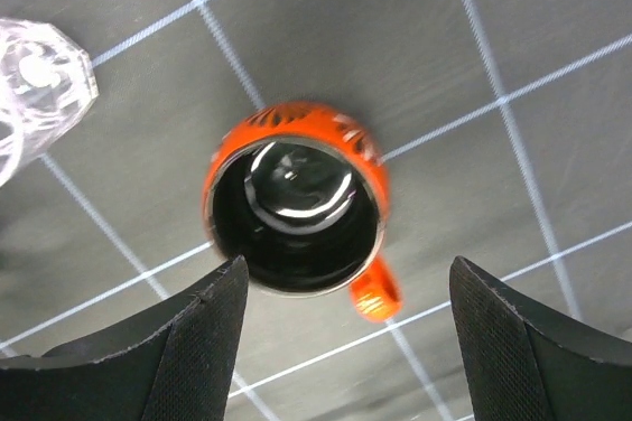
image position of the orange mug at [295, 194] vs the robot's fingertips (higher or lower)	higher
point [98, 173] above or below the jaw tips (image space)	above
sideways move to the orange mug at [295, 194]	0.028 metres to the left
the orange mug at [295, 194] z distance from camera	0.227 metres
